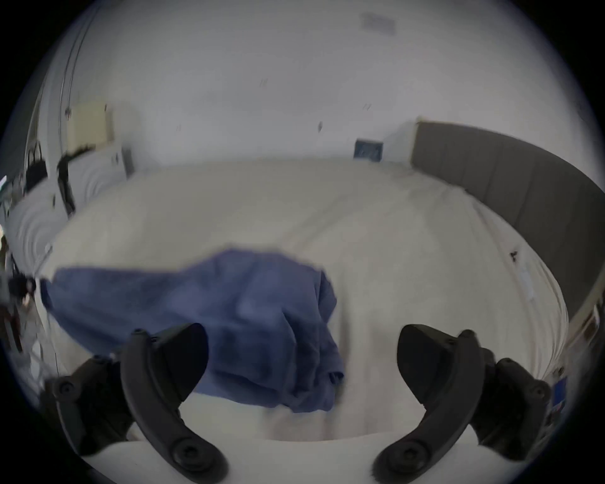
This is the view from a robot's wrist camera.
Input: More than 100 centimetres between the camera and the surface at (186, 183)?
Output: No
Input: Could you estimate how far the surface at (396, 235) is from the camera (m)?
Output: Estimated at 0.296 metres.
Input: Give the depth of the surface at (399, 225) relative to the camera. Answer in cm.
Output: About 32.1 centimetres from the camera.
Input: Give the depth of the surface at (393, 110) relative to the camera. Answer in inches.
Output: Looks like 31.7 inches.
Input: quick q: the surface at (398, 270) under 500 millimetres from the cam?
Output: Yes
